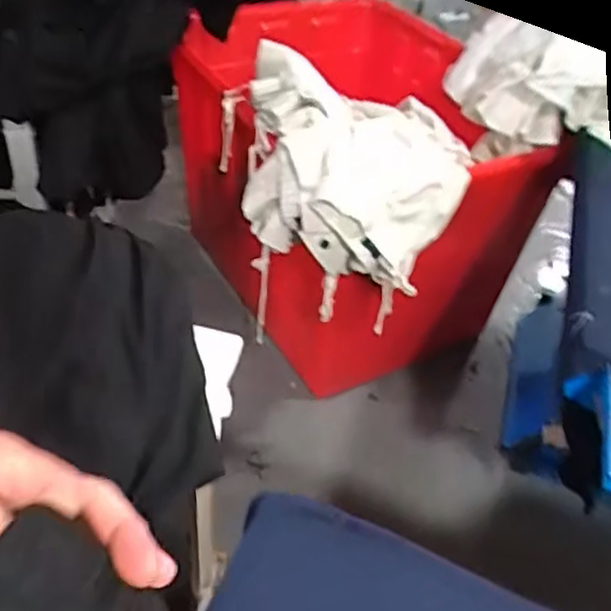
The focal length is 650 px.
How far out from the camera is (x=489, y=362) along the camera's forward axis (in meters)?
1.74

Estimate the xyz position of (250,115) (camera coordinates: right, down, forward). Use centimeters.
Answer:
(-11.6, -39.9, 136.8)

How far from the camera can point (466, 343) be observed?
1850 mm

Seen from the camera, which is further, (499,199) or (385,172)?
(499,199)

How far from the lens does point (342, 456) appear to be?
1551 millimetres

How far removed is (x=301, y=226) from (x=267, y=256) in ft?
0.62

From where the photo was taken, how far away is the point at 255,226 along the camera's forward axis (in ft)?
3.96

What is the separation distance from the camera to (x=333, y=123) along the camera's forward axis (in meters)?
1.11

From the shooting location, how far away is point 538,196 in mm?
1505

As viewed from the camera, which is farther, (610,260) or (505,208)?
(505,208)

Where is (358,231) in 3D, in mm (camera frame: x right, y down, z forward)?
(88, -123, 1090)

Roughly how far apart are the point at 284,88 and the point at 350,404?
30.42 inches

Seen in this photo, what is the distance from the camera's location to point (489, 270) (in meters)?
1.64

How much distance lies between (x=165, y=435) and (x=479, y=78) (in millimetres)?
1276

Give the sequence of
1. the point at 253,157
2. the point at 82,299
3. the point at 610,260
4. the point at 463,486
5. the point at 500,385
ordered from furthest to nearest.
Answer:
the point at 500,385 > the point at 463,486 > the point at 253,157 > the point at 610,260 > the point at 82,299

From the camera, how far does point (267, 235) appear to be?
1219 millimetres

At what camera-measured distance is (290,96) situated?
1190mm

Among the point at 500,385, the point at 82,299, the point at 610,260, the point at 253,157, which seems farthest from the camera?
the point at 500,385

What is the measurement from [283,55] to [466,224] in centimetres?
46.8

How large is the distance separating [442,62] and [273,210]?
0.95 metres

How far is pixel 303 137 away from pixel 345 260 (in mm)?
222

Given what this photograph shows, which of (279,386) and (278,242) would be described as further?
(279,386)

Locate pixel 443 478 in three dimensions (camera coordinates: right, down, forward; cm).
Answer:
(32.2, 40.2, 152.0)
